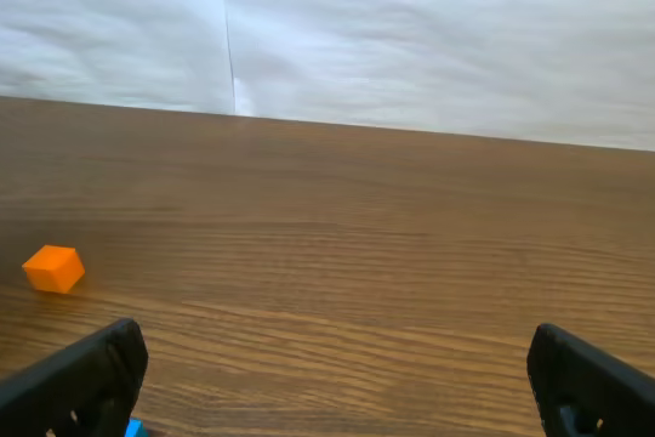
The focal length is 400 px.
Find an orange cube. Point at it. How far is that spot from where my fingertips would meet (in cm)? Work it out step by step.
Where the fingertips would meet: at (336, 344), depth: about 9.9 cm
Orange cube: at (52, 267), depth: about 30.6 cm
Forward = object depth - fingertip depth = 30.6 - 9.9 = 20.7 cm
Right of the fingertips: about -22.0 cm
Down from the fingertips: about 0.4 cm
Total distance = sqrt(forward^2 + right^2 + down^2) = sqrt(20.7^2 + (-22.0)^2 + 0.4^2) = 30.2 cm
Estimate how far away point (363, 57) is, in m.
0.56
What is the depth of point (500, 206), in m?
0.44
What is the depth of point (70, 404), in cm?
7.3
